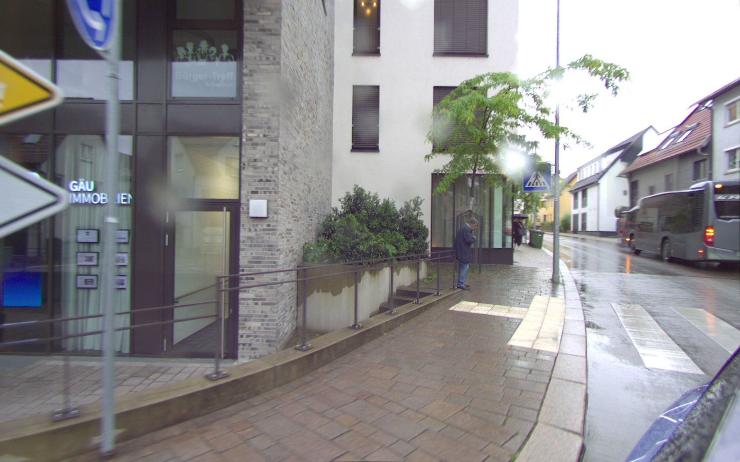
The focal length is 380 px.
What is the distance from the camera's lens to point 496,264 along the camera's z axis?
13651 millimetres

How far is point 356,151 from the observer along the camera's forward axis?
1412 centimetres

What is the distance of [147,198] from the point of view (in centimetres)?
625

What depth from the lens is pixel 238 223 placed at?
6.21 meters

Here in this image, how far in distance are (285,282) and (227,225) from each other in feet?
4.45

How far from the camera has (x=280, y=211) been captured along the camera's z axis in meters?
6.14

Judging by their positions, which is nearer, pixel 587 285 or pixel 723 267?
pixel 587 285

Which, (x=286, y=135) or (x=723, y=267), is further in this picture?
(x=723, y=267)

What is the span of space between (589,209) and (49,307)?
51.1 m

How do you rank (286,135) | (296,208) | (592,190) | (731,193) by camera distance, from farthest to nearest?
1. (592,190)
2. (731,193)
3. (296,208)
4. (286,135)

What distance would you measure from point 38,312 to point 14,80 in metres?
9.79

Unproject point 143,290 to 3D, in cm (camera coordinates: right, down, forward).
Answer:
(-362, 101, 624)

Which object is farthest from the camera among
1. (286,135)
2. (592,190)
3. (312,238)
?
(592,190)

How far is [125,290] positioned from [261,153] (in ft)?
10.8

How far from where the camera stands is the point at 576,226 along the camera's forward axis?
51775 millimetres

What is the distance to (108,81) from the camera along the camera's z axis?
2433mm

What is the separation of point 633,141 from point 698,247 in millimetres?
33465

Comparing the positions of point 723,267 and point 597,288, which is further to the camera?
point 723,267

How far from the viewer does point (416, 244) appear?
955cm

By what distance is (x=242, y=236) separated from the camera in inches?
239

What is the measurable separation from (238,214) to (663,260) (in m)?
17.0

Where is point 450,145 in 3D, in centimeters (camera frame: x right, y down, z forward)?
(284, -258, 1268)

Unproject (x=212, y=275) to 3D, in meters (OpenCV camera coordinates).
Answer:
(-3.28, 1.02, 8.24)
